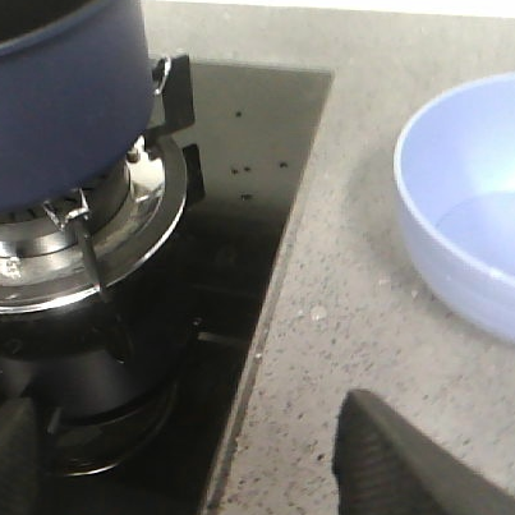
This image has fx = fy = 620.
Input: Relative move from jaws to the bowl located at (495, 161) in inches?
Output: Right: 6.3 inches / up: 0.3 inches / forward: 8.8 inches
